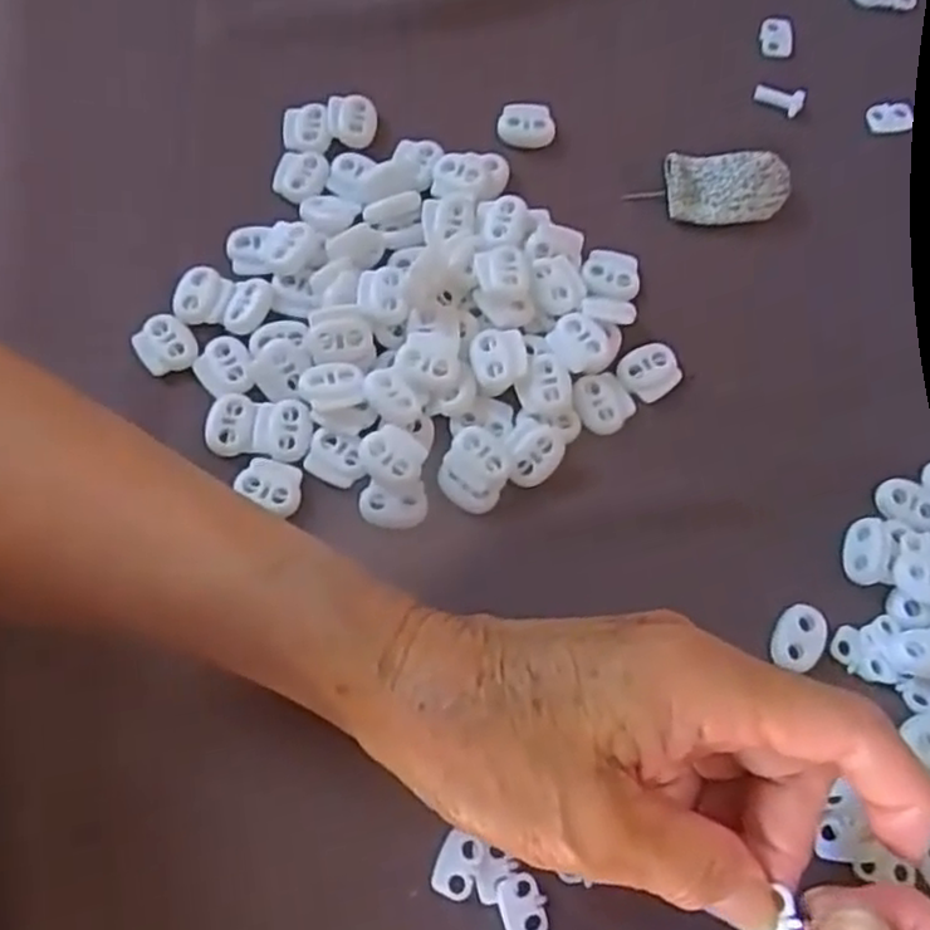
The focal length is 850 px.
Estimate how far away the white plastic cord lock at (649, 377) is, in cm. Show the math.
Edge pixels: (625, 389), (674, 352)
Physical size ~ 2.2 cm
Size in the image = sqrt((674 - 625)**2 + (389 - 352)**2) = 61 px
Depth = focal length * physical size / size in the image = 850 * 2.2 / 61 = 30.7 cm
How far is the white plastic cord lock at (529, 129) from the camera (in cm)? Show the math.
Edge pixels: (496, 126), (556, 126)
Physical size ~ 2.4 cm
Size in the image = 556 - 496 = 60 px
Depth = focal length * physical size / size in the image = 850 * 2.4 / 60 = 34.0 cm
